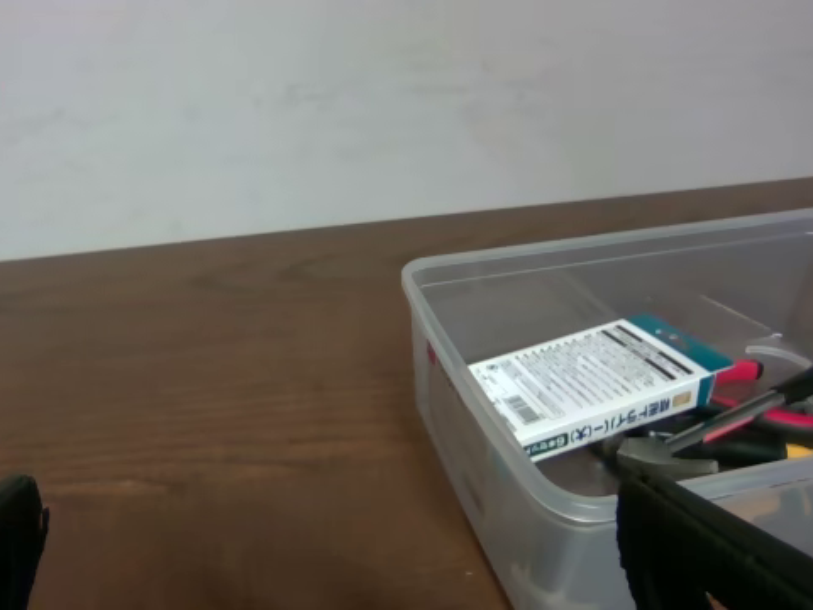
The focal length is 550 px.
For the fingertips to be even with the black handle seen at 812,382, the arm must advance 184 mm.
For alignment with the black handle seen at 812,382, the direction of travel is right.
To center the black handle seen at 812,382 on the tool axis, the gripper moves 259 mm right and 99 mm down.
